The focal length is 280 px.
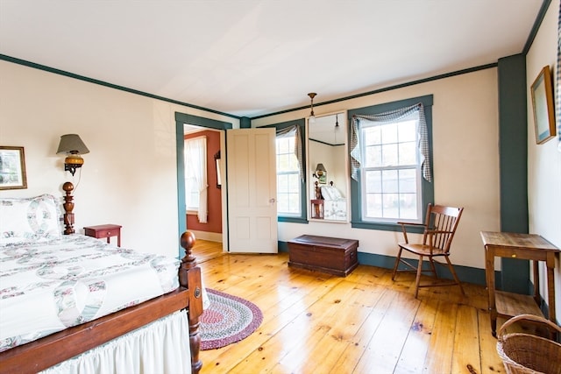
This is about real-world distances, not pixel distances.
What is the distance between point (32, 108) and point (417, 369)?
3994 mm

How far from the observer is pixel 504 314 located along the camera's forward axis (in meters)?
2.12

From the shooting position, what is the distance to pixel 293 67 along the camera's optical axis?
303 cm

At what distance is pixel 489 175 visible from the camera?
306cm

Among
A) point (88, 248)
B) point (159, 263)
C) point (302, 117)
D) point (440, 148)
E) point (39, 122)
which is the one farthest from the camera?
point (302, 117)

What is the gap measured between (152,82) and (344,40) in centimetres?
230

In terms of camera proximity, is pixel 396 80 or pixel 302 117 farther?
pixel 302 117

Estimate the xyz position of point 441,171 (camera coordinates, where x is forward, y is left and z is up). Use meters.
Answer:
(3.34, -1.95, 0.19)

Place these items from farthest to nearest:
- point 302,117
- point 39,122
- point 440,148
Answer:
point 302,117 → point 440,148 → point 39,122

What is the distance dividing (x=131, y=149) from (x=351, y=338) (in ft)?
10.8

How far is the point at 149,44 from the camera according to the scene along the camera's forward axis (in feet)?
8.05

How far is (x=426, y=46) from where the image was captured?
263 centimetres

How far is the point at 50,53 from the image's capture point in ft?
8.47

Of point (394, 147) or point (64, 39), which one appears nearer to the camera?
point (64, 39)

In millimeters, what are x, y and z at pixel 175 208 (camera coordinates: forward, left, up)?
(4008, 1524, -306)

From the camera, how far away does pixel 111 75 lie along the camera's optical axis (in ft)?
10.2

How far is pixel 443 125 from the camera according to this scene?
331 centimetres

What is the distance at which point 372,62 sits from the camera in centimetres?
295

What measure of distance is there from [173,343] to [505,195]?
3.29 m

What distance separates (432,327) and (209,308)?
1.95 meters

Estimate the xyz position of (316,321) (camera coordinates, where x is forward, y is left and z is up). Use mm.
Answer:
(2357, -304, -1156)

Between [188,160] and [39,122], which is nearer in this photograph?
[39,122]

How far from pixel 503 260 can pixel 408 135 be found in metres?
1.74
